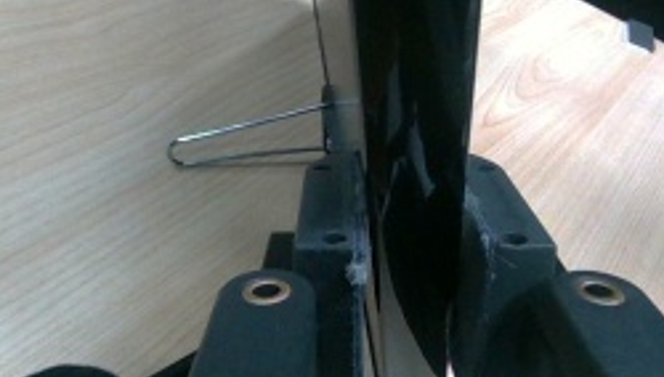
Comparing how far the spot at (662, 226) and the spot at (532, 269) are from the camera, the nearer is the spot at (532, 269).
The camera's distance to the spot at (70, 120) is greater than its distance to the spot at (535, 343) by 17.6cm.
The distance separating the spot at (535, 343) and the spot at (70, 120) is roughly 23.2cm.
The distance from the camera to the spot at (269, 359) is 6.1cm.
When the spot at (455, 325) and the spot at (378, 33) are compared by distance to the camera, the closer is the spot at (378, 33).
